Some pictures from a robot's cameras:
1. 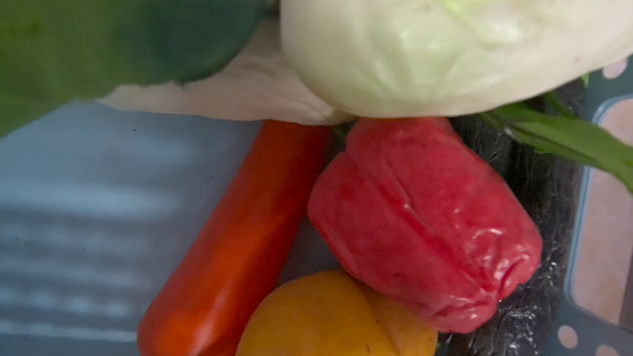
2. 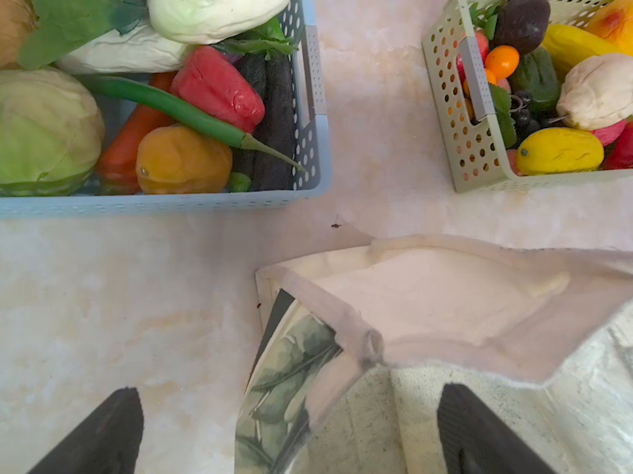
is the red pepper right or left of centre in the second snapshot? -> left
